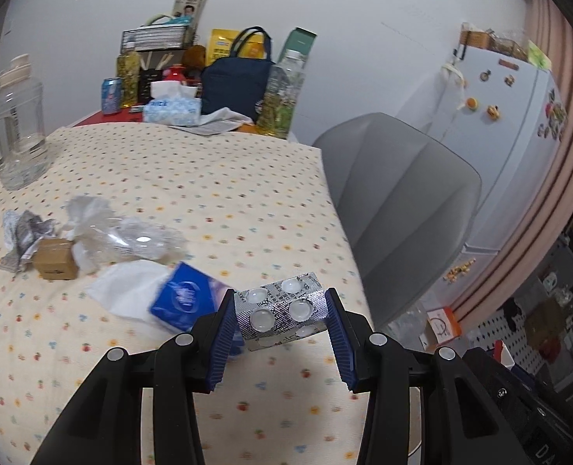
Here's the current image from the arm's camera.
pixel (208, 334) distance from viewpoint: 83 mm
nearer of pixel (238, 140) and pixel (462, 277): Pixel (238, 140)
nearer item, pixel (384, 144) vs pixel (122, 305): Pixel (122, 305)
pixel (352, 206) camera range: 645 mm
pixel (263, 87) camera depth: 555 mm
